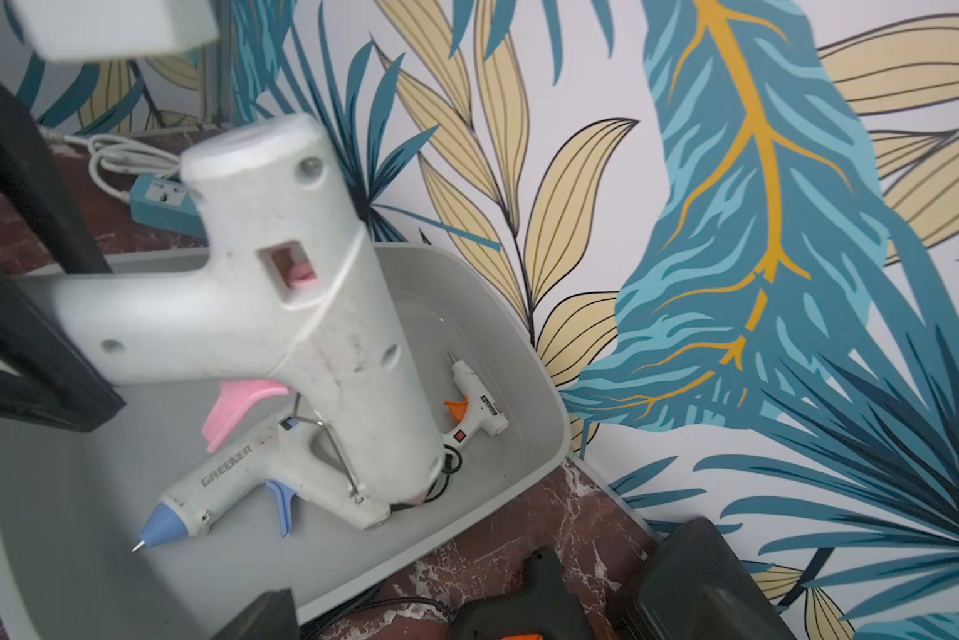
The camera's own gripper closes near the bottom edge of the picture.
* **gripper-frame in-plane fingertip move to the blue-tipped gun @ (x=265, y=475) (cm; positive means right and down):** -20.3, 15.6
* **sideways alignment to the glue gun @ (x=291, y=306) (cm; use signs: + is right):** -5.9
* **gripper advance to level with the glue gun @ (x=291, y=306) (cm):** 5.5
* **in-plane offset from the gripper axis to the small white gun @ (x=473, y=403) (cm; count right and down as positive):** -2.8, 18.5
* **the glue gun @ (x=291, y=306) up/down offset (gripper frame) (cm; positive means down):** -4.9
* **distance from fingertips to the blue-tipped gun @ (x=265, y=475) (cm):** 34.4
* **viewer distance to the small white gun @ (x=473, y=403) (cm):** 53.4
